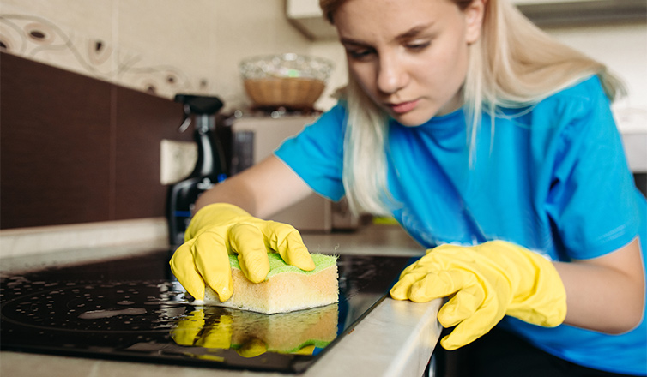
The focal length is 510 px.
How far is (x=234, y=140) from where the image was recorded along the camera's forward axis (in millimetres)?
1649

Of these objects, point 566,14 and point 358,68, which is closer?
point 358,68

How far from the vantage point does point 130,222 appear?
4.16ft

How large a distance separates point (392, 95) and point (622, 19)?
1.63 m

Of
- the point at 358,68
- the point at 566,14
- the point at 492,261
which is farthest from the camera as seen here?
the point at 566,14

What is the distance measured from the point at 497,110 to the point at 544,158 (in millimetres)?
137

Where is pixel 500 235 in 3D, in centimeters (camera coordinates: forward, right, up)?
(100, 35, -9)

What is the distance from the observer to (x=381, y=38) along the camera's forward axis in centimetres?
81

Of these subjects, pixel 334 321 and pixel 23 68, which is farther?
pixel 23 68

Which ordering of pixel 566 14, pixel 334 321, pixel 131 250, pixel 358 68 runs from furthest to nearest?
pixel 566 14, pixel 131 250, pixel 358 68, pixel 334 321

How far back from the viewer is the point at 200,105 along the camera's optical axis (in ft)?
4.41

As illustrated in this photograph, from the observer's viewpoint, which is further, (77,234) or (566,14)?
(566,14)

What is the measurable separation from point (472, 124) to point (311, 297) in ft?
1.90

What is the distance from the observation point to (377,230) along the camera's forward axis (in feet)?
5.93

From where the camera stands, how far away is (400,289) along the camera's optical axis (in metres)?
0.60

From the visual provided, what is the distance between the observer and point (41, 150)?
1.00m

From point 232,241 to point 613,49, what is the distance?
2.02 metres

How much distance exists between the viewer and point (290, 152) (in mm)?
1147

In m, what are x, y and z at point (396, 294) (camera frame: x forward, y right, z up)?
(0.60, 0.09, -0.12)

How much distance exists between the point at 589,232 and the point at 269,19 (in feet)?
5.45

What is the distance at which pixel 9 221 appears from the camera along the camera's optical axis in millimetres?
940

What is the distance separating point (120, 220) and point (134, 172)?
12 cm

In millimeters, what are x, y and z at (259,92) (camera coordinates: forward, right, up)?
(1666, -209, 313)
